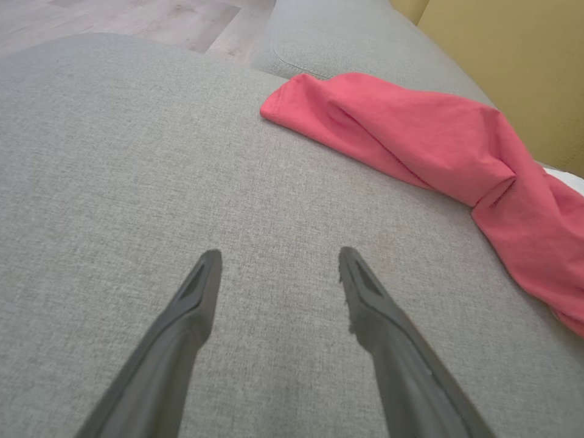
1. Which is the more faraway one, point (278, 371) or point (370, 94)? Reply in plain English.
For point (278, 371) versus point (370, 94), the deeper object is point (370, 94).
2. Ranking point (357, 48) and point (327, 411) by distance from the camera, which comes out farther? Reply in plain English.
Of the pair point (357, 48) and point (327, 411), the one farther out is point (357, 48).
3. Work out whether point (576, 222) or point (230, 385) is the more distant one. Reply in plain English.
Comparing how far point (576, 222) and point (230, 385) are from the camera, the farther is point (576, 222).
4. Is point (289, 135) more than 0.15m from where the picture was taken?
yes
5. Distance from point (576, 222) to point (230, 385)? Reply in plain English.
The distance from point (230, 385) to point (576, 222) is 0.228m.
